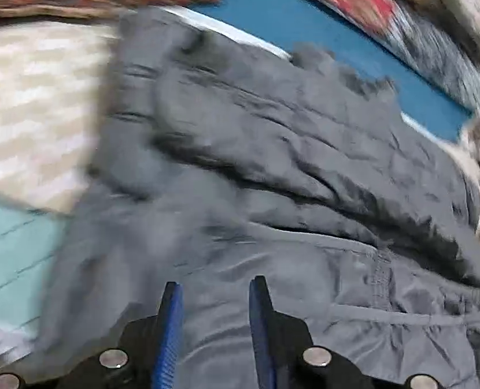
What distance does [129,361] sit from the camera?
0.072 metres

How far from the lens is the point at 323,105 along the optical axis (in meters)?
0.305

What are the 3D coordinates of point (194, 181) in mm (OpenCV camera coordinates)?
(-29, -8, 226)

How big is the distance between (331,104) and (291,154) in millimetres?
90

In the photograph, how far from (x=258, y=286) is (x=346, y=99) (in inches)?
10.45

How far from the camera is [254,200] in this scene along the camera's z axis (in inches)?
9.49

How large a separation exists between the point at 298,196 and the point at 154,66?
5.43 inches

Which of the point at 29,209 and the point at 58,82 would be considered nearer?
the point at 29,209

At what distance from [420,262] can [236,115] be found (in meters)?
0.221

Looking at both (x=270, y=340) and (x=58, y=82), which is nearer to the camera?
(x=270, y=340)

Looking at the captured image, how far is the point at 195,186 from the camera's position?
0.738 ft

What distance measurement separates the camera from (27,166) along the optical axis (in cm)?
19.9

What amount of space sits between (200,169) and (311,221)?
0.089 meters

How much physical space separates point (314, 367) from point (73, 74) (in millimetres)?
277

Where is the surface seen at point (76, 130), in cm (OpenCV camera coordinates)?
(-11.6, -4.7, 23.4)

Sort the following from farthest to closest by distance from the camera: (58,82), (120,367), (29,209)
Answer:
(58,82) > (29,209) > (120,367)

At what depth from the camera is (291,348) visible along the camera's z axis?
81 millimetres

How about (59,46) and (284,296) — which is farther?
(59,46)

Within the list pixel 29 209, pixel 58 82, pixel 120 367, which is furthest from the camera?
pixel 58 82

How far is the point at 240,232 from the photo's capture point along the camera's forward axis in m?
0.228

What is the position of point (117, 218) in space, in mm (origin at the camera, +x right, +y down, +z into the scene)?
(-70, 14, 196)

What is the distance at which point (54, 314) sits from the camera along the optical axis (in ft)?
0.505

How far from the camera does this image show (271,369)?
0.074 meters
